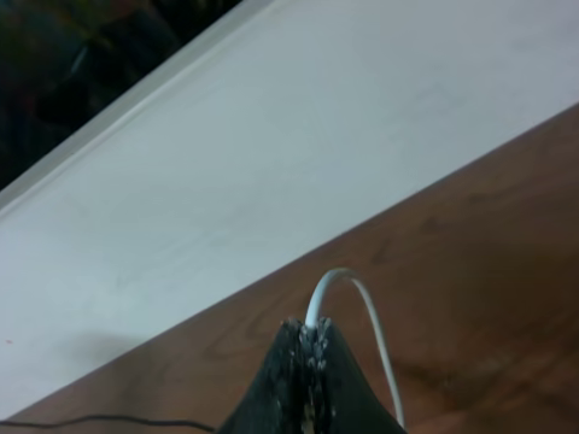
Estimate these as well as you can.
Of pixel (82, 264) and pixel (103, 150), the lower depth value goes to pixel (103, 150).
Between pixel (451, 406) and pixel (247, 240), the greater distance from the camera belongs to pixel (247, 240).
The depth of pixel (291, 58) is 50 cm.
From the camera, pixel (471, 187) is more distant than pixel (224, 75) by 8 cm.
